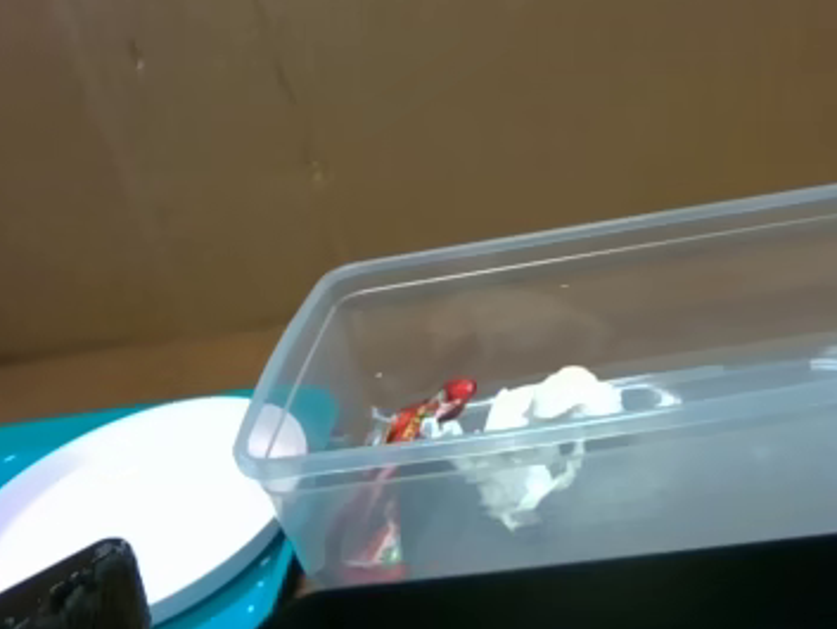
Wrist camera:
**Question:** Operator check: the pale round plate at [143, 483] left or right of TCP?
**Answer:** left

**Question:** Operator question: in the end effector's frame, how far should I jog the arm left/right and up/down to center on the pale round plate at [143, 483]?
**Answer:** left by 8.5 inches, down by 8.4 inches

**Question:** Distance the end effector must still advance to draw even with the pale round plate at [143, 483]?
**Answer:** 11.5 inches

